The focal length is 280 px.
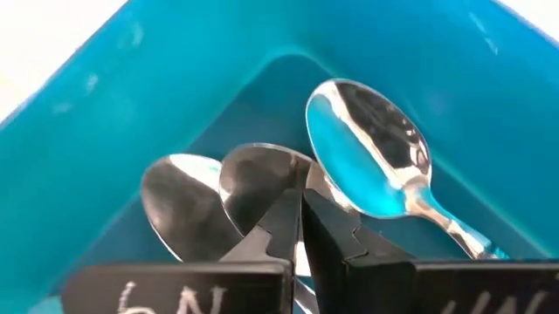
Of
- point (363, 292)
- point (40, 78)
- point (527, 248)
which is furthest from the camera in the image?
point (40, 78)

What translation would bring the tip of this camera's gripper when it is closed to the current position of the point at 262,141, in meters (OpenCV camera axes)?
(-0.018, -0.025, 0.021)

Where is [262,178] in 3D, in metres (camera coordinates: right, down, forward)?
(-0.006, 0.009, 0.115)

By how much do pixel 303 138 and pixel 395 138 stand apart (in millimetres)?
39

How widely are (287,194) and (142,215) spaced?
7.3 cm

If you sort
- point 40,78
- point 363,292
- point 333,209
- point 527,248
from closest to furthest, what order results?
point 363,292, point 333,209, point 527,248, point 40,78

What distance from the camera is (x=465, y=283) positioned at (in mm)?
36

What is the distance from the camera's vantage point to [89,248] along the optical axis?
12.7 cm

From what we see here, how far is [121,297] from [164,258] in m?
0.099

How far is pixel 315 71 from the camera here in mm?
134

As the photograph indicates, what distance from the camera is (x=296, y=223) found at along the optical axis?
0.076 meters

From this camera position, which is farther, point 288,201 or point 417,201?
point 417,201

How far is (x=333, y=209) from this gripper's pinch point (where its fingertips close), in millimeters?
25

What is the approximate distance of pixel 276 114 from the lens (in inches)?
5.18

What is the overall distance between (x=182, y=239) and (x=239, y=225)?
2.5cm

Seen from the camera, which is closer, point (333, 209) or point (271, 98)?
point (333, 209)

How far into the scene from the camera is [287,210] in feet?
0.276

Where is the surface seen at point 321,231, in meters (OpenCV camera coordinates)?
(0.012, 0.020, 0.076)

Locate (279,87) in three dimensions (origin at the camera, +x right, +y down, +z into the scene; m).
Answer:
(0.000, -0.032, 0.134)

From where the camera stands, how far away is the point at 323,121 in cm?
11.2

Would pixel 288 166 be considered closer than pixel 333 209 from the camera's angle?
No

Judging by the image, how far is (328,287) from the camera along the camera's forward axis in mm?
72

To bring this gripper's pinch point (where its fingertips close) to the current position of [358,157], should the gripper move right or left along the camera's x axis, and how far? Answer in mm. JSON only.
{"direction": "right", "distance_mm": 22}

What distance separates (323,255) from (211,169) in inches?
2.46

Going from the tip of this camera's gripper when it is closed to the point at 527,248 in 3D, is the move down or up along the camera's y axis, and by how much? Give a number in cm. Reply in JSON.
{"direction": "down", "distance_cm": 1.9}

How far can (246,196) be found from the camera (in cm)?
11.5
